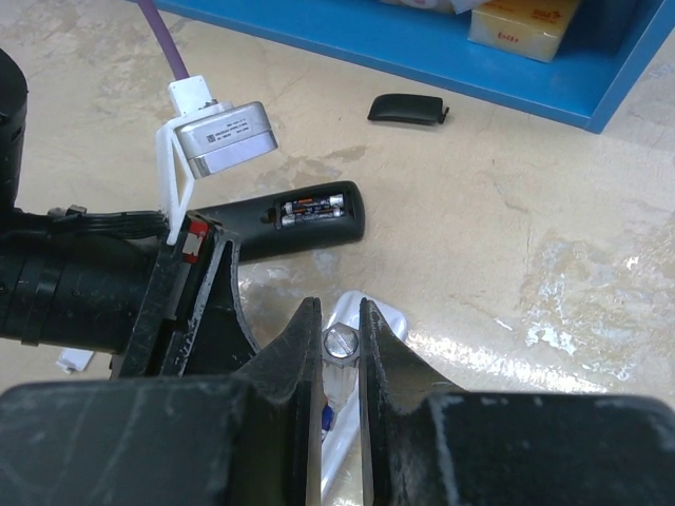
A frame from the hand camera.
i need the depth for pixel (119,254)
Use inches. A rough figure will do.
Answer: 7 inches
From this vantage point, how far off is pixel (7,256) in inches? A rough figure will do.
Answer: 6 inches
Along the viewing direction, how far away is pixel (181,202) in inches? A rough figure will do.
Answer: 7 inches
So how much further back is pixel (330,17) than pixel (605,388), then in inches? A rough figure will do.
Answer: 5 inches
